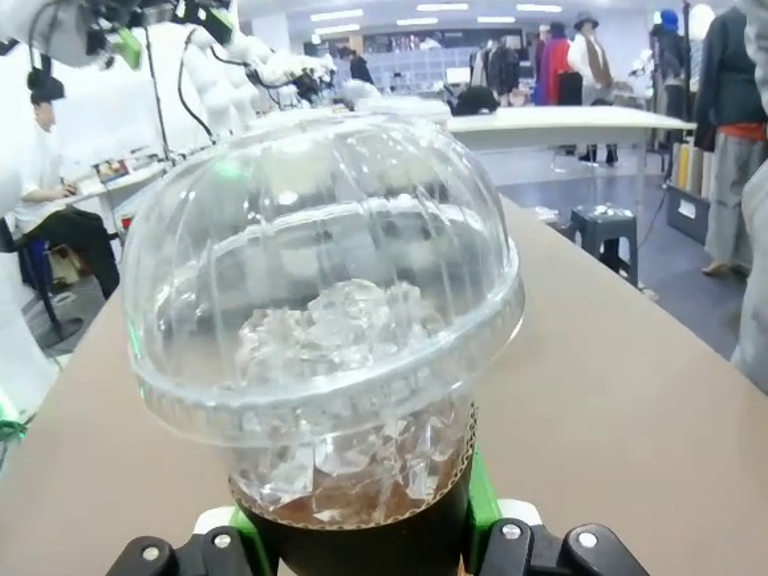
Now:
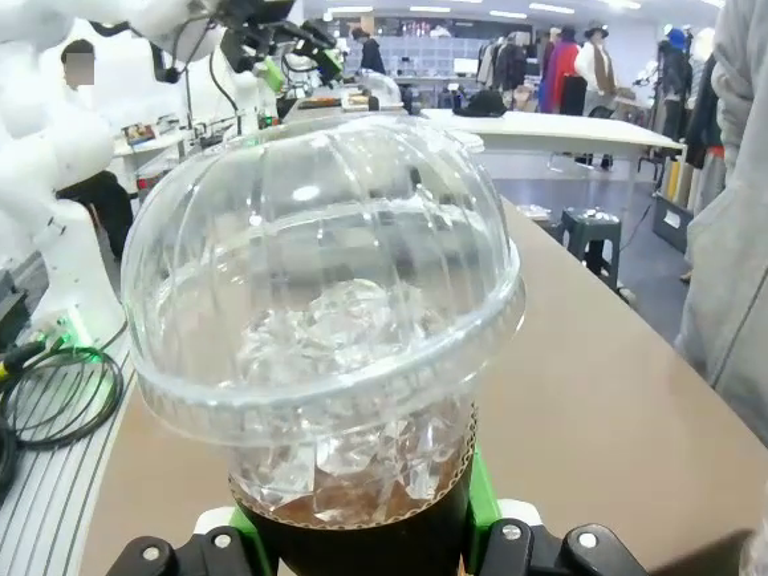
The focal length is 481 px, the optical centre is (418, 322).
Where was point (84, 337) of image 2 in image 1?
[8, 409]
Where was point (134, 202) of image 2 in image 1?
[114, 242]
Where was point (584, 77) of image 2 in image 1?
[579, 72]
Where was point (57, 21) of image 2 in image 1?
out of view
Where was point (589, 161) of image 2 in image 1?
[593, 158]
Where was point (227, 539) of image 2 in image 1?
on the gripper
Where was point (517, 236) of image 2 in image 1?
[519, 236]
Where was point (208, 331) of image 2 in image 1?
moved
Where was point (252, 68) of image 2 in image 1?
[108, 46]
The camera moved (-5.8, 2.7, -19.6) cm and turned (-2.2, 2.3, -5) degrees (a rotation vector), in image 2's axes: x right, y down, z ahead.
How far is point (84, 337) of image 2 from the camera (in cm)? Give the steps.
Same point in image 1: (8, 409)
Lens distortion: too large to triangulate
Estimated depth ≈ 68.9 cm
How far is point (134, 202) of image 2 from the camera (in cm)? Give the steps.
Same point in image 1: (114, 242)
Lens distortion: too large to triangulate
Estimated depth ≈ 214.5 cm
